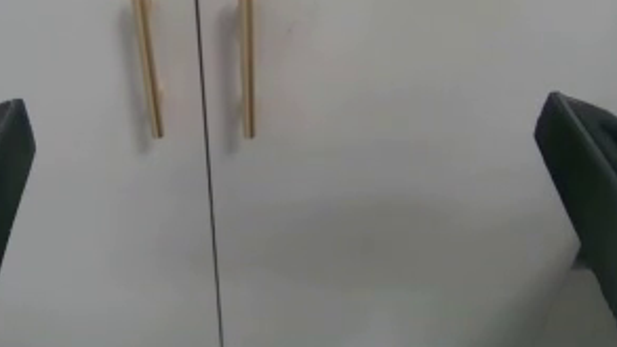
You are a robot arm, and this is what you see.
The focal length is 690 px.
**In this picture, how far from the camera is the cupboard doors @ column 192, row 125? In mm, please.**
~626 mm

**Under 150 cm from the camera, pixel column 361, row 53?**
yes

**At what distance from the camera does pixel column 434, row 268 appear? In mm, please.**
~820 mm

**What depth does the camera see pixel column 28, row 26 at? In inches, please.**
~20.9 in

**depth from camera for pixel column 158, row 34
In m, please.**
~0.549 m

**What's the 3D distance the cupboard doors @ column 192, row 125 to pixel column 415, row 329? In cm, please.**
~45.3 cm

